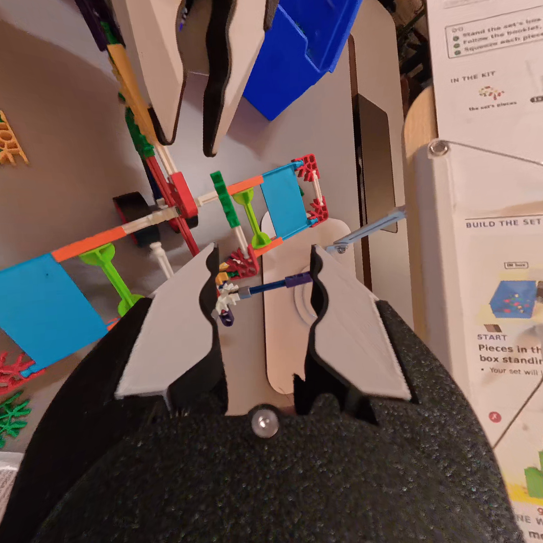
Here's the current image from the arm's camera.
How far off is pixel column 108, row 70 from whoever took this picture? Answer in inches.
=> Pixel column 108, row 70 sits about 8.5 inches away.
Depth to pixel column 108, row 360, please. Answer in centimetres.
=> Estimated at 6.7 centimetres.
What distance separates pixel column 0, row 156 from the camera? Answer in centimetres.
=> About 16.6 centimetres.
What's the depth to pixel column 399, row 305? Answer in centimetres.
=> Close to 43.5 centimetres.
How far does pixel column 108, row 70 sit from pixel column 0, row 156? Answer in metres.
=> approx 0.124 metres
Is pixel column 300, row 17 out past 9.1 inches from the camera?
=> yes
